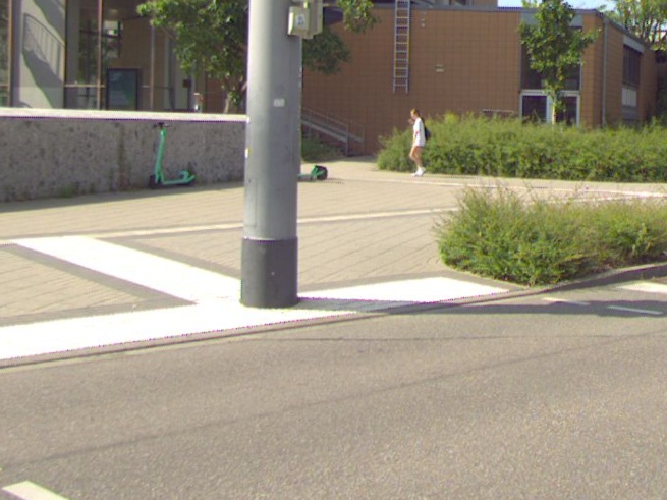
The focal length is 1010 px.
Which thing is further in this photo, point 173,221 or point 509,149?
point 509,149

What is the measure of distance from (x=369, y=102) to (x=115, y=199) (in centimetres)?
1960

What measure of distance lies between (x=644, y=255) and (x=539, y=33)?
1750 centimetres

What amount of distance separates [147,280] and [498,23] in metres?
25.8

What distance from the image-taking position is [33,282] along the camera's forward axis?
374 inches

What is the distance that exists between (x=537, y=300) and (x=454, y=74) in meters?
25.6

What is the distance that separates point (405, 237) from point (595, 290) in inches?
136

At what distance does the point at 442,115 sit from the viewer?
112 feet

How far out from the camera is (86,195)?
16928 mm

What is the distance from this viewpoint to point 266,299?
28.7ft

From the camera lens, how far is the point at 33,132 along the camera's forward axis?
16064 millimetres

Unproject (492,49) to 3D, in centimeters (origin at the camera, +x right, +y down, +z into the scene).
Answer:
(539, -651, 3347)

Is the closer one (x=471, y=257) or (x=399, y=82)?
(x=471, y=257)

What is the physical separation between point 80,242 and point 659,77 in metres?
41.9

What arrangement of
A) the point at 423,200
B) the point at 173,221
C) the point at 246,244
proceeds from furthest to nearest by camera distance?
the point at 423,200 > the point at 173,221 > the point at 246,244

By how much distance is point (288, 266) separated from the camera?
10.6 metres

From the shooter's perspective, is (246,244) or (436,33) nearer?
(246,244)

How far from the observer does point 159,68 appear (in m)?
37.5

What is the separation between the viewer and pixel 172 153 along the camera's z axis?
748 inches

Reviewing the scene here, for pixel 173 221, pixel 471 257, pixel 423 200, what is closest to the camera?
pixel 471 257

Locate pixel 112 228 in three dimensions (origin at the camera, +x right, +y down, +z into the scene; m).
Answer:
(-2.73, -0.29, 12.94)

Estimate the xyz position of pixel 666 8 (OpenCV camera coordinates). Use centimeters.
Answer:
(461, -319, 1341)

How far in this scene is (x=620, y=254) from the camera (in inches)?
450
